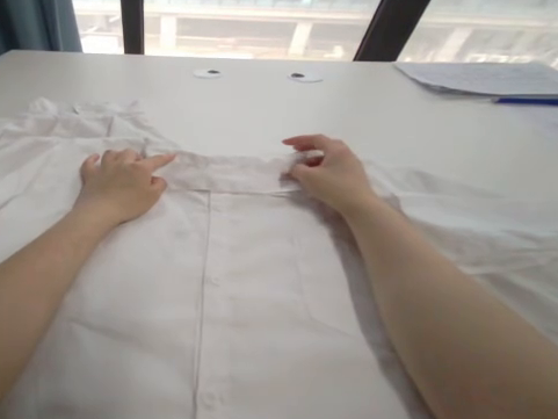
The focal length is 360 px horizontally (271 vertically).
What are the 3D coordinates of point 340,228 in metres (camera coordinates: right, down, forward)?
(0.054, 0.024, 0.408)

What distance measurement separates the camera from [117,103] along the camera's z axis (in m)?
0.551

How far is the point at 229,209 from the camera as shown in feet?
1.257

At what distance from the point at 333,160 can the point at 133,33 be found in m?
1.103

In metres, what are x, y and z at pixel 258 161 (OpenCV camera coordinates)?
(-0.027, -0.075, 0.445)

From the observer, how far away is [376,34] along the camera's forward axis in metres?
1.254

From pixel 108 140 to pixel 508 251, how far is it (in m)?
0.421

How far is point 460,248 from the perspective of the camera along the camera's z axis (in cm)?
39.3

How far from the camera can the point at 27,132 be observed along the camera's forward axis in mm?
399

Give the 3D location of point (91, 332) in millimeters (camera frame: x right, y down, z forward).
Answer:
(-127, 116, 229)

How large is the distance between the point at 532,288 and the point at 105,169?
0.386 metres

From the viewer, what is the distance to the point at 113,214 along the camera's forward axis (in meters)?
0.295

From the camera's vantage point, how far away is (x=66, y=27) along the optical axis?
89.9 centimetres

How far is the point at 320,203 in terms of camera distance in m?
0.424

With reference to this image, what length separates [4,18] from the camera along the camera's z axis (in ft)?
2.710
